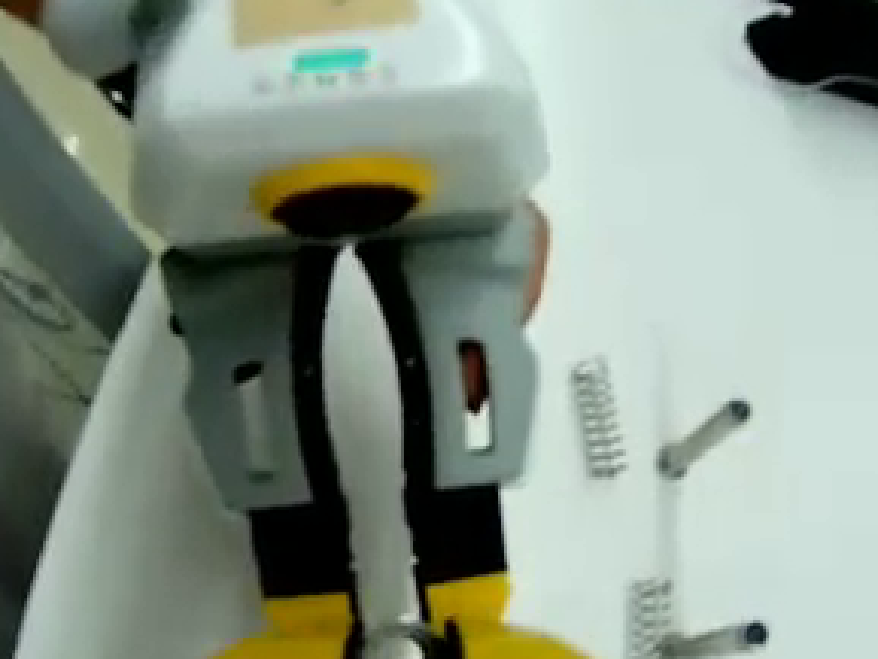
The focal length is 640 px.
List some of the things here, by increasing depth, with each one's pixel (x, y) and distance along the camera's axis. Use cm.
- metal pin: [675, 460]; 25.3 cm
- metal spring: [590, 381]; 27.6 cm

